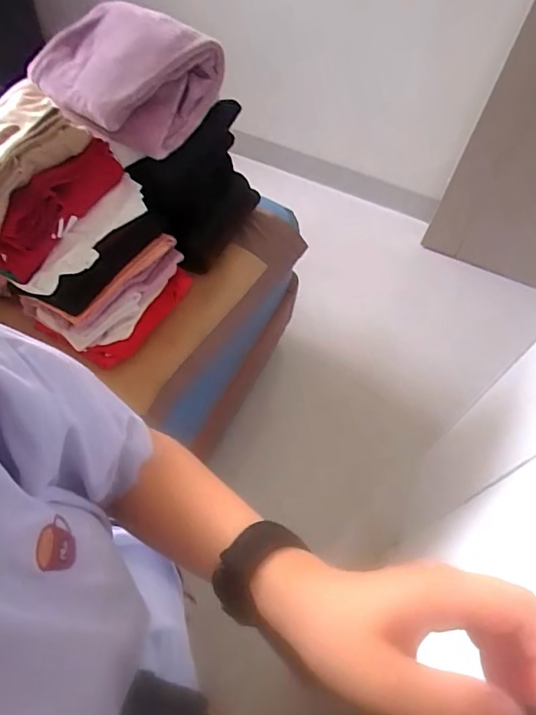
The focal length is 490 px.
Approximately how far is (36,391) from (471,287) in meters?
1.714

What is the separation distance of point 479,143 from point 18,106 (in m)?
1.306

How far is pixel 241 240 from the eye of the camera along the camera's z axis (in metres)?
1.120

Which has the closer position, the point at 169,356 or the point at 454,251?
the point at 169,356

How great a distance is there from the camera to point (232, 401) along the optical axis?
1.212 meters

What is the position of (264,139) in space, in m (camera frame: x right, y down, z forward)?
(-0.012, -0.825, 1.825)

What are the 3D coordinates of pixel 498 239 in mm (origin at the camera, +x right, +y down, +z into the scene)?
(793, -407, 1674)

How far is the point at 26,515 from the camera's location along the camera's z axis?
236 millimetres

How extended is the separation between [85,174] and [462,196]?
54.61 inches

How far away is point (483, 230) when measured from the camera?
66.30 inches

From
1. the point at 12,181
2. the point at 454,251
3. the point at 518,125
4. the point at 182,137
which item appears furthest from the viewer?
the point at 454,251

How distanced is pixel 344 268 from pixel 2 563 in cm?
174.7

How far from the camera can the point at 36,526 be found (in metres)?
0.239

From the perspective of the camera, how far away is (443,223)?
1745mm

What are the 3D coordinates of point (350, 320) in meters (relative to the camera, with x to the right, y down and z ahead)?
(0.309, -0.139, 1.819)

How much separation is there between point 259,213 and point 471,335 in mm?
933

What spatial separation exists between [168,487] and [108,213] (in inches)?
21.78

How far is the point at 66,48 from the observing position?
2.451ft

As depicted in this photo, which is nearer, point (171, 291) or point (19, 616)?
point (19, 616)

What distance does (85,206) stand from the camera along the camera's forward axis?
73.0cm

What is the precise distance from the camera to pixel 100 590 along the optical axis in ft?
0.868

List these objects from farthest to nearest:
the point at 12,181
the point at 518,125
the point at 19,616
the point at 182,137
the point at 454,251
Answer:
1. the point at 454,251
2. the point at 518,125
3. the point at 182,137
4. the point at 12,181
5. the point at 19,616

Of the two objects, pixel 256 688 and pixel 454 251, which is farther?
pixel 454 251
